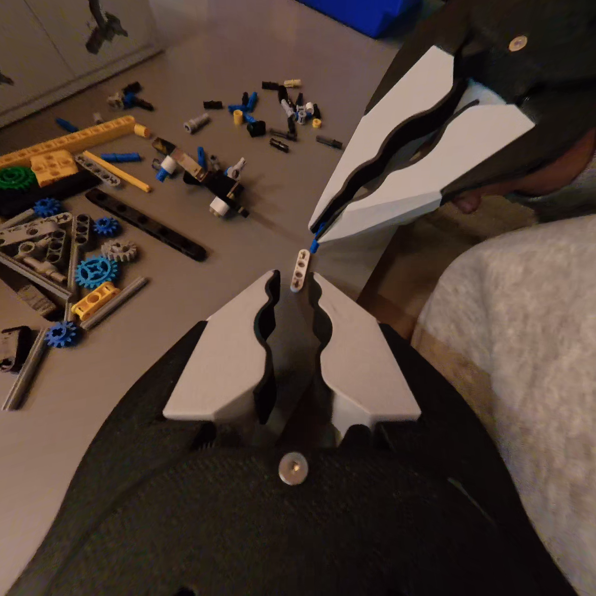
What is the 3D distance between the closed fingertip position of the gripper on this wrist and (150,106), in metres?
0.196

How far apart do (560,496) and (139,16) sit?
40.0 cm

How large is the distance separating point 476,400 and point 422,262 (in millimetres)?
107

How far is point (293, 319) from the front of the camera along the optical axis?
155mm

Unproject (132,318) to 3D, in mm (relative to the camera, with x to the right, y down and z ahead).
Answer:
(-94, 12, 142)

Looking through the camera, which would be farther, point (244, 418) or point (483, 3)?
point (483, 3)

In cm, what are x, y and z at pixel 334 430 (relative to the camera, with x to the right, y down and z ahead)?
(2.0, 7.2, 13.6)

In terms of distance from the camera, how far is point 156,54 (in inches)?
9.49

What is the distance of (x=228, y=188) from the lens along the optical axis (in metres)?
0.170

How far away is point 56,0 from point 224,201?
19.2 cm

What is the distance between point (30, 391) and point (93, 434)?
0.125 feet

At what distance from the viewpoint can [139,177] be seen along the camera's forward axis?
18.1cm

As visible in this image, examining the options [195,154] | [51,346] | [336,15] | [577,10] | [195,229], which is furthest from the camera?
[336,15]

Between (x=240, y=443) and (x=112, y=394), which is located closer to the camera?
(x=240, y=443)

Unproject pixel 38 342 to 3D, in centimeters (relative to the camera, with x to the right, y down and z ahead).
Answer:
(-13.1, 2.2, 12.6)

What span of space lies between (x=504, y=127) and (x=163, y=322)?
0.190 m

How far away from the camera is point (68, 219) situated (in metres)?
0.155

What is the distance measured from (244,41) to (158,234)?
0.267 metres

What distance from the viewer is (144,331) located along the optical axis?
0.140 meters

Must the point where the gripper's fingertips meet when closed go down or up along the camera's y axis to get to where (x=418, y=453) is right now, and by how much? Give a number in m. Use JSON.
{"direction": "down", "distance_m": 0.049}

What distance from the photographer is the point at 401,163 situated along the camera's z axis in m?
0.153

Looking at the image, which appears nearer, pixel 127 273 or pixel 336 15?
pixel 127 273

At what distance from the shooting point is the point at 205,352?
8.2cm

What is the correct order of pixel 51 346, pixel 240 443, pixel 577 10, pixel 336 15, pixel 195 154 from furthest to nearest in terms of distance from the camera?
pixel 336 15 → pixel 195 154 → pixel 51 346 → pixel 577 10 → pixel 240 443

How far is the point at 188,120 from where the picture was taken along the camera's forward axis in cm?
21.1

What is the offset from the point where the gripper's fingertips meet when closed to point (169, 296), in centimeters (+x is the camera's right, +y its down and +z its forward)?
(-7.7, 1.4, -0.3)

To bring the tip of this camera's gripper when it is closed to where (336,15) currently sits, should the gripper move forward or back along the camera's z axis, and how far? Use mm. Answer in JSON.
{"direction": "forward", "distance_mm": 162}
